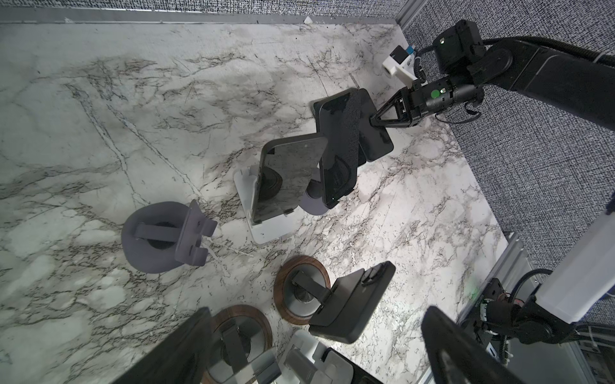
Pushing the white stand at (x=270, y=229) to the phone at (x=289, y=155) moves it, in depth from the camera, closer
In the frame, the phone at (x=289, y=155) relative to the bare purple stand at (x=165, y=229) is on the right.
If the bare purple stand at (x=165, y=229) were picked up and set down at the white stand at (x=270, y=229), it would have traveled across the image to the right.
